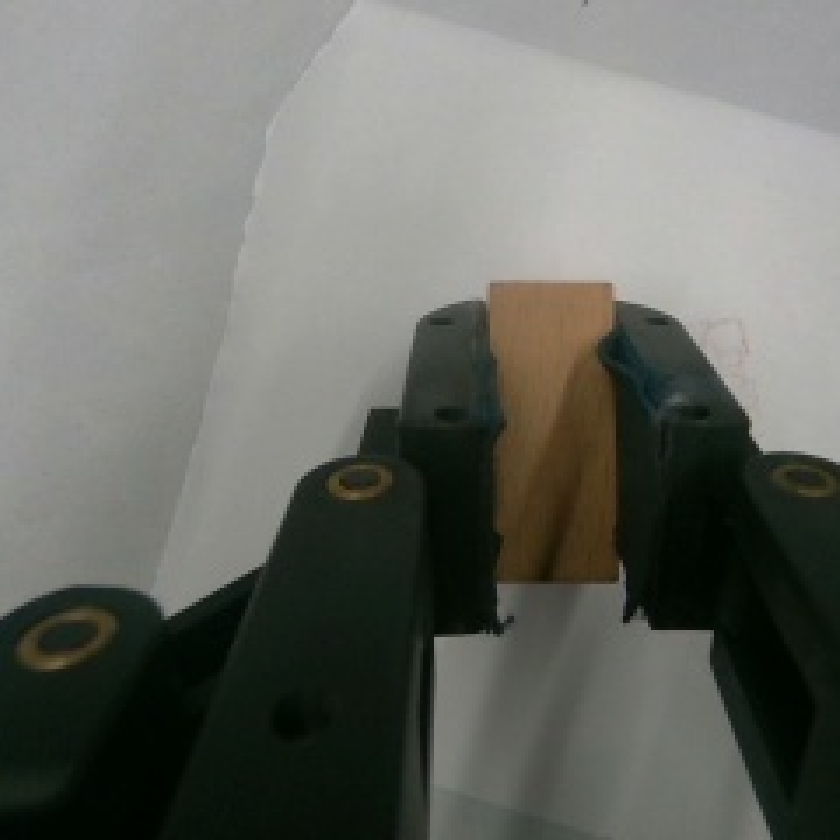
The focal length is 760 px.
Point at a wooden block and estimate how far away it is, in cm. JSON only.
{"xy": [547, 316], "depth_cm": 9.9}
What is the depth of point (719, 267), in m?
0.115
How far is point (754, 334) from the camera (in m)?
0.114
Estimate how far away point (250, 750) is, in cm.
4.9
